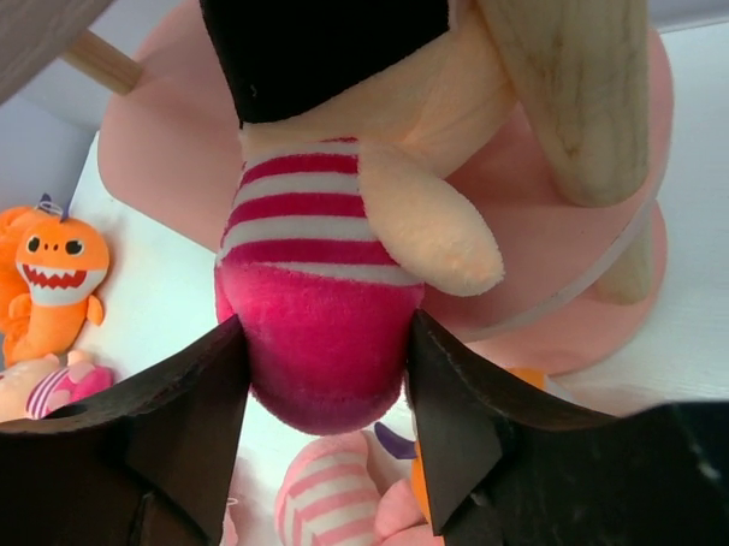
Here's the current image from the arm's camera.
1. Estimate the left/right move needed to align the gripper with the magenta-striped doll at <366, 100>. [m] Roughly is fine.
Roughly 0.01 meters right for the magenta-striped doll at <366, 100>.
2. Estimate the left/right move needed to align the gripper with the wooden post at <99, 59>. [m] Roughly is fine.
Roughly 0.18 meters left for the wooden post at <99, 59>.
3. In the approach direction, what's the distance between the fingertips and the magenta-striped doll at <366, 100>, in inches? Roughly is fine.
1 inch from the fingertips.
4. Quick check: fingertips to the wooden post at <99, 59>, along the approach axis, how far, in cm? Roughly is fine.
26 centimeters ahead.
